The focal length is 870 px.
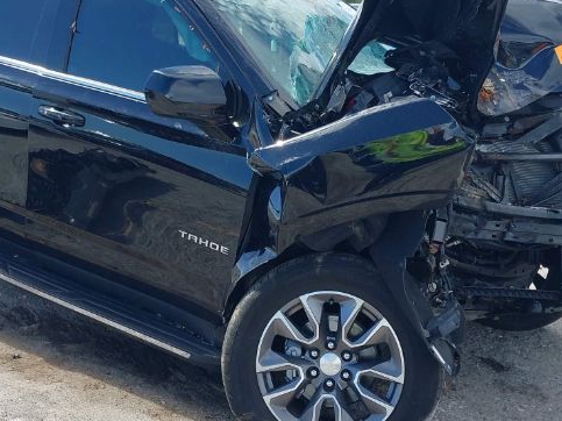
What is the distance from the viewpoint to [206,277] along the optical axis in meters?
3.78

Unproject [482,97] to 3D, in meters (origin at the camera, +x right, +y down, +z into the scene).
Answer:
(0.89, -0.50, 3.82)

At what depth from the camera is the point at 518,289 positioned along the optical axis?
419 cm

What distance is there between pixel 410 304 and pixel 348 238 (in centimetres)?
35

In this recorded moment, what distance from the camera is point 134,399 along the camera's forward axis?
4003mm

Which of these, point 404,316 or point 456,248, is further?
point 456,248

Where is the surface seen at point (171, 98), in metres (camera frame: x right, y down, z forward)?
(-0.44, -0.46, 3.50)

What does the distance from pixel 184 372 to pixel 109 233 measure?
82 centimetres

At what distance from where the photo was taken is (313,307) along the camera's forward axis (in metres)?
3.53

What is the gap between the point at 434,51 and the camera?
395 centimetres

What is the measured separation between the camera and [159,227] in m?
3.85

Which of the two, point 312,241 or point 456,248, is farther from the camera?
point 456,248

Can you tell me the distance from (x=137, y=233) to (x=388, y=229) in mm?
1154

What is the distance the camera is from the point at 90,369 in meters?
4.29

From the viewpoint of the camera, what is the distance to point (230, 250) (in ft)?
12.1

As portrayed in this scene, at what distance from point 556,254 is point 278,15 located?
1795 mm

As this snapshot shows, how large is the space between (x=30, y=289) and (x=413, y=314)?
188 centimetres

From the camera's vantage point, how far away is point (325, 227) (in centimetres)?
341

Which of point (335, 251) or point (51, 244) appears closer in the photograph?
point (335, 251)

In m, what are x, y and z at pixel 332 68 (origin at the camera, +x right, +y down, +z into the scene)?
(0.23, -0.63, 3.82)

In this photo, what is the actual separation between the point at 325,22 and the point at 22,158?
1.74 meters
